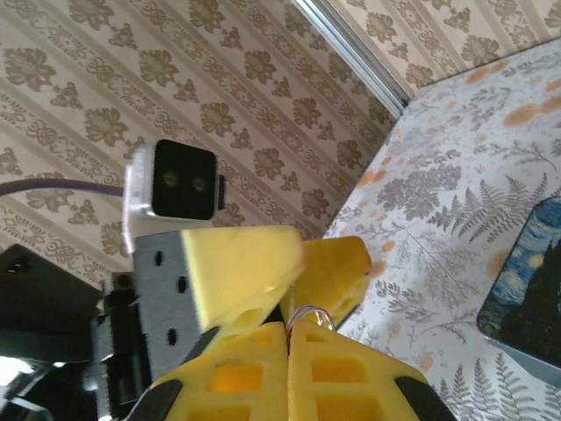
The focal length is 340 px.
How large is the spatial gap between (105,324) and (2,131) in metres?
0.561

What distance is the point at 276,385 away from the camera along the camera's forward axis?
0.204 ft

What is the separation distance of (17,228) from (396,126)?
719mm

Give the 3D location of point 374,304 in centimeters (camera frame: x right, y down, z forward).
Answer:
(12.2, 12.6, 45.5)

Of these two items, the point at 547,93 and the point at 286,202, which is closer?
the point at 547,93

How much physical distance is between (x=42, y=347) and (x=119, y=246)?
1.508 ft

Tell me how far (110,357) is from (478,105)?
24.17 inches

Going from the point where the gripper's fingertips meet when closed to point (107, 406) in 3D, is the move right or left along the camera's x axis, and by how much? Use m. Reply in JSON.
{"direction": "left", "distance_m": 0.068}

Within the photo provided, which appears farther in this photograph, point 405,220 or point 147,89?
point 147,89

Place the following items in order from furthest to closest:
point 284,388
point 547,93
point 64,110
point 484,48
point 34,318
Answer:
1. point 484,48
2. point 64,110
3. point 547,93
4. point 34,318
5. point 284,388

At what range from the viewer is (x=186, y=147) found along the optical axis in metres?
0.191

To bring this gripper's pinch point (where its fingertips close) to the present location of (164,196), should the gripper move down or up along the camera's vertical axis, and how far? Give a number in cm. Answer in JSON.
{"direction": "up", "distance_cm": 4.3}

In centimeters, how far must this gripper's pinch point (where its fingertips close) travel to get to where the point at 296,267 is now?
2.2

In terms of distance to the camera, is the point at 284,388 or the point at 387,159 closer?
the point at 284,388

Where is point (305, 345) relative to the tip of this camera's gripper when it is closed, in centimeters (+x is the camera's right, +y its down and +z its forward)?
(0.4, -0.6, -1.8)

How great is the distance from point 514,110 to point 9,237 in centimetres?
78.8

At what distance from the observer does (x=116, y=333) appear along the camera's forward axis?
135 mm

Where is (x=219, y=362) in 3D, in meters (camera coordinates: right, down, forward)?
(-0.013, 0.032, 0.071)

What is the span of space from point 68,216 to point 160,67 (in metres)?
0.306

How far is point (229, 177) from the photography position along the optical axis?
67.7 centimetres

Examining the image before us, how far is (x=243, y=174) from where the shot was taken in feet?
2.259

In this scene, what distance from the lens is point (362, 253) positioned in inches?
5.81

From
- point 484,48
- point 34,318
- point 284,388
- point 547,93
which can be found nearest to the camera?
point 284,388

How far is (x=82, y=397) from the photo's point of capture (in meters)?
0.203

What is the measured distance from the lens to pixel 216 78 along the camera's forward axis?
660mm

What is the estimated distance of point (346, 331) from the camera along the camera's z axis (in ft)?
1.519

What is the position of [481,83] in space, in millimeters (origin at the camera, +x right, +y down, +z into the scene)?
(341, -217, 581)
